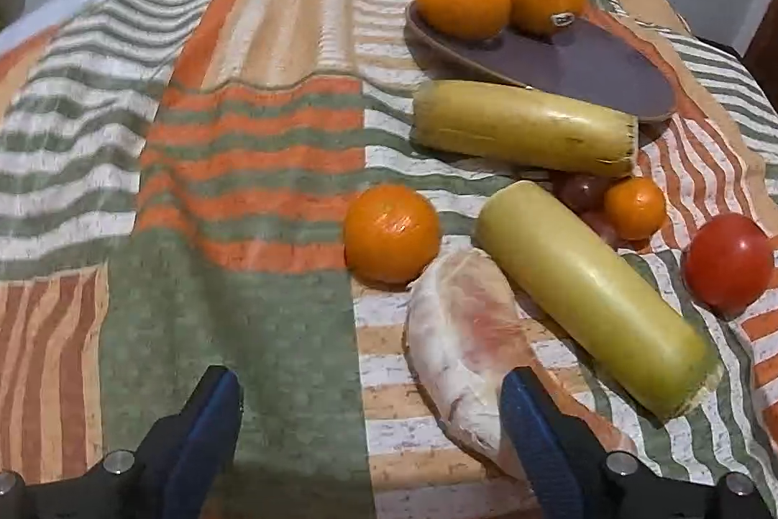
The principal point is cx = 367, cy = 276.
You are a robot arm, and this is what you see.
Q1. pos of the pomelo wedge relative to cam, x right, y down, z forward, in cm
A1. (2.7, 2.7, 13.3)

